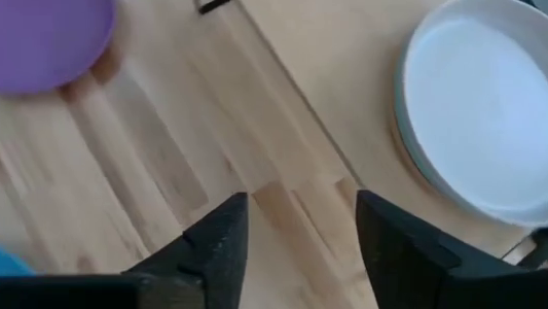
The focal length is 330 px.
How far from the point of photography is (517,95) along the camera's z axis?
28.3cm

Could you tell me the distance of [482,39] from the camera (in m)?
0.284

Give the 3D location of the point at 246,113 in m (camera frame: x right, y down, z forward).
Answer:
(-0.035, -0.051, 0.421)

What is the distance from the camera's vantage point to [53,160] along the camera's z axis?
0.384 m

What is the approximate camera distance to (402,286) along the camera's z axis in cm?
7.6

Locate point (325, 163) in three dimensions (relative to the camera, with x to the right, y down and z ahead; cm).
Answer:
(6.5, 1.1, 42.2)

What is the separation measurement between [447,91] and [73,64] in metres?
0.408

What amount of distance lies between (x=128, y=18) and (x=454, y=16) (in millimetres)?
376

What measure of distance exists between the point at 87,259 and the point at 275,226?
21.4cm

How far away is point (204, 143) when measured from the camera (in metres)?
0.408

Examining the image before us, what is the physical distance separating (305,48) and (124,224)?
27.9 cm

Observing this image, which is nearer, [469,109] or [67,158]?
[469,109]

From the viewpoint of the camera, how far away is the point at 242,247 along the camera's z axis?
0.090 m

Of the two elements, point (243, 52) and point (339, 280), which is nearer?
point (339, 280)

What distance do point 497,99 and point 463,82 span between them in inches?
1.34

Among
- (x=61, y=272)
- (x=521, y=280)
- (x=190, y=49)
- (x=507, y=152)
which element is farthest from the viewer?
(x=190, y=49)

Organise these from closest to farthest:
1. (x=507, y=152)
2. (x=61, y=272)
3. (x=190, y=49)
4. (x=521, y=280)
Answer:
(x=521, y=280)
(x=507, y=152)
(x=61, y=272)
(x=190, y=49)

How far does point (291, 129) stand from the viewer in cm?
42.4

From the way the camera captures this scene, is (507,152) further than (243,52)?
No

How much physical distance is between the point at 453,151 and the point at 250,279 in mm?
257

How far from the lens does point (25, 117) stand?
0.388m

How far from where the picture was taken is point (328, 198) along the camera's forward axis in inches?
16.32

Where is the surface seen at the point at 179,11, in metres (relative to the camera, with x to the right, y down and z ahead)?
(-0.125, -0.188, 0.434)
